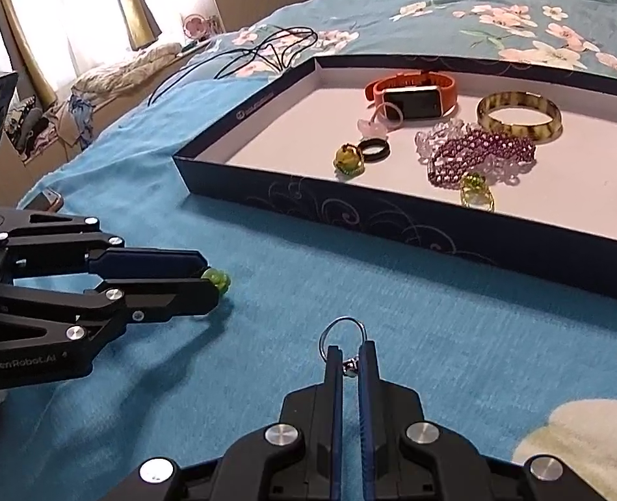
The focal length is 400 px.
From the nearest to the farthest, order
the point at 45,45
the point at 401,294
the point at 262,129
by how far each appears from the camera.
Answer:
the point at 401,294 → the point at 262,129 → the point at 45,45

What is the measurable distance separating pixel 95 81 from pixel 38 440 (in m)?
2.247

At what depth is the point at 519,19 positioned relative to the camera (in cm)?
57.8

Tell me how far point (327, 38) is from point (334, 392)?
100.2 centimetres

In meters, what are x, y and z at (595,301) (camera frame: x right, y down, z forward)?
(0.121, 0.021, 0.136)

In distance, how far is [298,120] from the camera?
326 millimetres

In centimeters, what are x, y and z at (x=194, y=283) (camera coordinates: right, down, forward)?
(-5.1, 1.5, 17.4)

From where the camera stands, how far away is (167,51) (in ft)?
6.807

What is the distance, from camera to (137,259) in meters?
0.184

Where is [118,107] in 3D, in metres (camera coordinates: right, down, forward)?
(-1.061, -0.784, 1.931)

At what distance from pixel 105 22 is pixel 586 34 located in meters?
2.548

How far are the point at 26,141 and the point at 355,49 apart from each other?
1.859 meters

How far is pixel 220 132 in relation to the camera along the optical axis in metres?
0.298

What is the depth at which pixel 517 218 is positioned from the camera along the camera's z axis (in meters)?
0.141

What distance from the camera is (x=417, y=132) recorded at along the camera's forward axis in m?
0.263

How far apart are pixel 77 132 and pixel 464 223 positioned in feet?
7.136

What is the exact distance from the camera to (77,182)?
37.9 cm

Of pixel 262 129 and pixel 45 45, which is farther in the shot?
pixel 45 45

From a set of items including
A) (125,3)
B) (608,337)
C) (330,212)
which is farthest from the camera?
(125,3)

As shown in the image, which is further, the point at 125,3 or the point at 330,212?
the point at 125,3

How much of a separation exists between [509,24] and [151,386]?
2.343 ft

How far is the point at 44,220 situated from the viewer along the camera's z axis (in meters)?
0.191

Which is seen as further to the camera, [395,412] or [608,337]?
[608,337]
